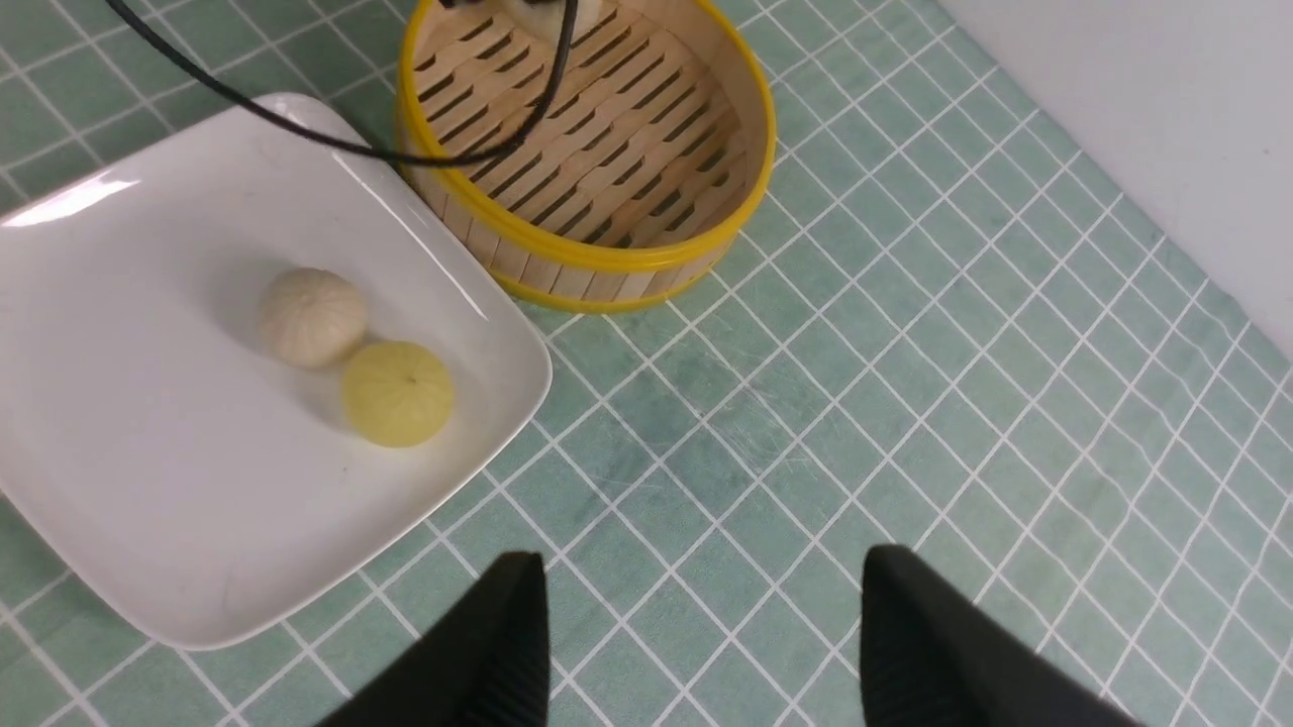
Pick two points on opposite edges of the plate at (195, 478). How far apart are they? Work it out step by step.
Real size: about 24.7 cm
Opposite edges: (33, 525), (413, 193)
Size in pixels = sqrt((413 - 33)^2 + (525 - 193)^2) = 505 px
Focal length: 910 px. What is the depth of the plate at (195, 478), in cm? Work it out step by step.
Depth = focal length * real size / size in pixels = 910 * 24.7 / 505 = 44.5 cm
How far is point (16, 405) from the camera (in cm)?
43.0
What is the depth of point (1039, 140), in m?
0.75
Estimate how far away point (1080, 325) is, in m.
0.68
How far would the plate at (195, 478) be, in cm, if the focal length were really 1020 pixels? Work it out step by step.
Depth = focal length * real size / size in pixels = 1020 * 24.7 / 505 = 49.9 cm
